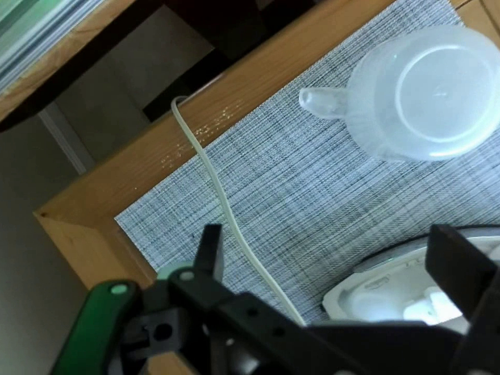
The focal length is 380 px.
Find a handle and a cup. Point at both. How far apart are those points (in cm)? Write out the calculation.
Handle: at (323, 102), depth ≈ 41.6 cm
Cup: at (445, 93), depth ≈ 30.3 cm
Offset across the image ≈ 7.8 cm
Depth offset = 41.6 - 30.3 = 11.3 cm
Straight-line distance = sqrt(offset across the image^2 + depth offset^2) = sqrt(7.8^2 + 11.3^2) = 13.7 cm
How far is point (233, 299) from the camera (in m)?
0.097
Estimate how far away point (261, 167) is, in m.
0.440
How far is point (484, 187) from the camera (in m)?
0.418
